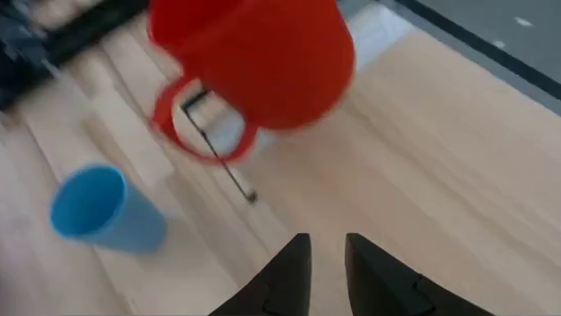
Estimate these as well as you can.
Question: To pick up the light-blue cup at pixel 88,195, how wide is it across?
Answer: 7.4 cm

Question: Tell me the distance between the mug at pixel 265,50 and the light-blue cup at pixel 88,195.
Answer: 29.6 cm

